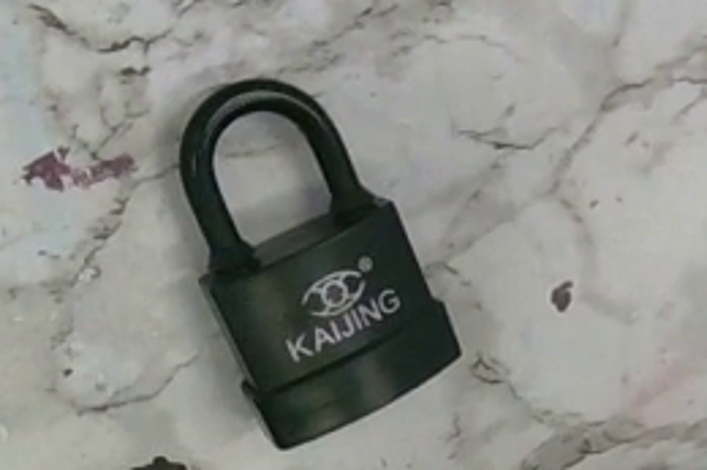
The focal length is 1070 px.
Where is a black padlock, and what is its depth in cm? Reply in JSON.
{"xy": [330, 316], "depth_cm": 27.0}
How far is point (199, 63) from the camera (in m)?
0.263
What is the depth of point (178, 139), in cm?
26.6
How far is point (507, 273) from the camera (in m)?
0.323
